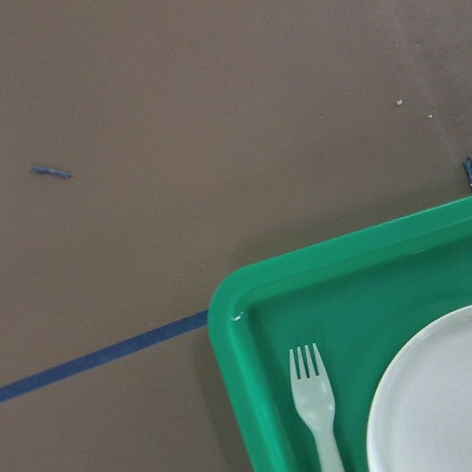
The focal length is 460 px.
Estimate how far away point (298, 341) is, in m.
0.31
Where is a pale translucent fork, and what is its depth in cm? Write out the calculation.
Position in the image: (314, 400)
Opposite edges: (299, 414), (334, 406)
Apparent size = sqrt((334 - 299)**2 + (414 - 406)**2) = 36 px
Physical size ~ 2.4 cm
Distance from the camera = focal length * physical size / apparent size = 460 * 2.4 / 36 = 30.7 cm
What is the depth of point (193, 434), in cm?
31.1
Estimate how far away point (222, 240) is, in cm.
32.1
